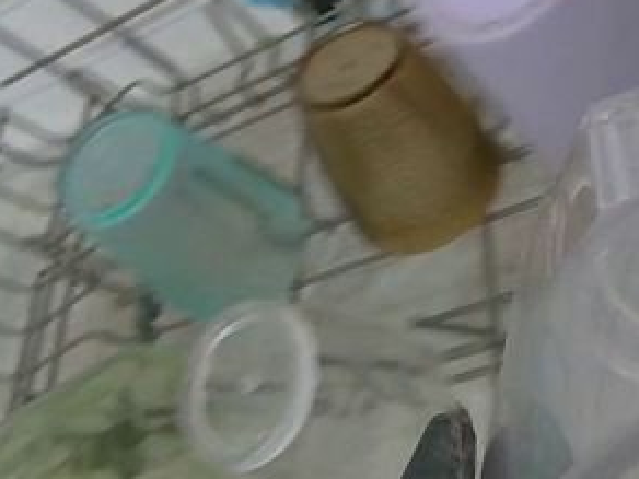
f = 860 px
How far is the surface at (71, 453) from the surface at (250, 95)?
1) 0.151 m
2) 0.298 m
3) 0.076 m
2)

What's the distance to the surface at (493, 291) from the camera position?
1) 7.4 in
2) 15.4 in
2)

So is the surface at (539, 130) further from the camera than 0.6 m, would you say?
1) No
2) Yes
1)

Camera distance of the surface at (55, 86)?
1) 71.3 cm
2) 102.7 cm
1)

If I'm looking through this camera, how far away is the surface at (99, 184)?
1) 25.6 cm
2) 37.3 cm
2)

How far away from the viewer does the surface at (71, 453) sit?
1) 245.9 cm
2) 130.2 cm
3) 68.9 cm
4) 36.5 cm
4)

